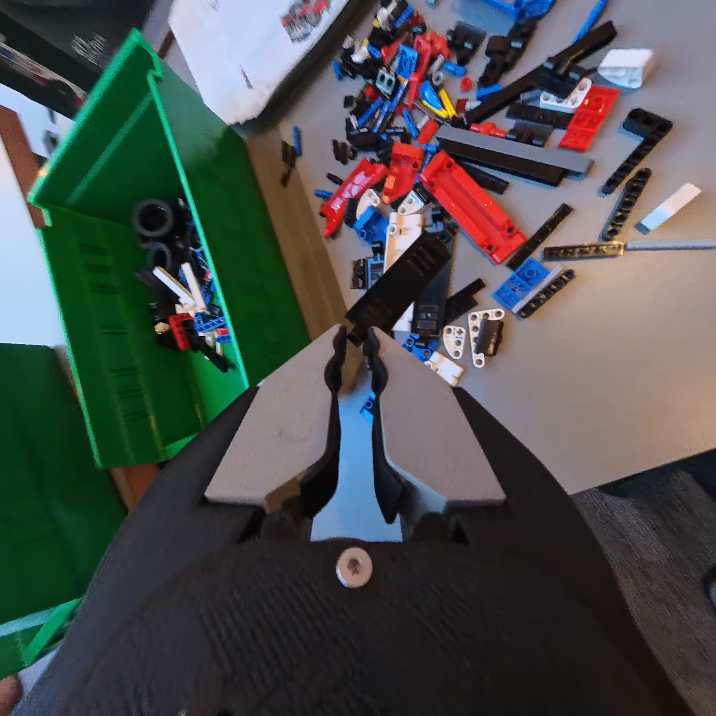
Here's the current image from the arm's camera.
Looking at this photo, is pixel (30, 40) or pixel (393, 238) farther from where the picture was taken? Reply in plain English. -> Pixel (30, 40) is deeper.
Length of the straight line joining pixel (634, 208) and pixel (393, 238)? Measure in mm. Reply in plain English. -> ~148 millimeters
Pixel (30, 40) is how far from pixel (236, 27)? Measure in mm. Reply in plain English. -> About 245 millimeters, straight-line.
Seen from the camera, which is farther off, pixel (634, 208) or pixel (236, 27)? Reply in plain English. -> Pixel (236, 27) lies farther out.
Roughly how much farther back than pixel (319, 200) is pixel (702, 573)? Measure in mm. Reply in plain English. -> by 402 millimeters
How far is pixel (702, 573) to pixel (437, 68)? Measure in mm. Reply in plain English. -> 1095 millimeters or so.
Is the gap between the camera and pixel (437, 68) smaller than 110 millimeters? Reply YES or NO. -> NO
